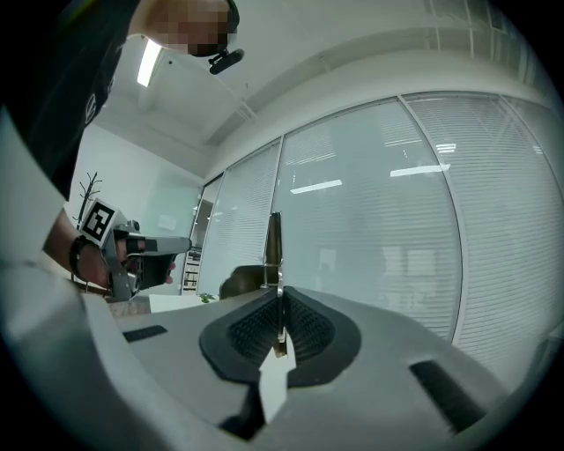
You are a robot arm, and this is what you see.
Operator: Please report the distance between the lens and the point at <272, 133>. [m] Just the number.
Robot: 1.40
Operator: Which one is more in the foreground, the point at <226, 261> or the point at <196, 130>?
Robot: point at <226, 261>
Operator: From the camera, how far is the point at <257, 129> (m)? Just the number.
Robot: 1.72
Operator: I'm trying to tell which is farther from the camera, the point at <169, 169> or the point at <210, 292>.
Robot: point at <169, 169>
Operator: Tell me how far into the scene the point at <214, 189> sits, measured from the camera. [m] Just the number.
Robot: 2.14
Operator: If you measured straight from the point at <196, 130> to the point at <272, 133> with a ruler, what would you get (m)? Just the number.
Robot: 2.28
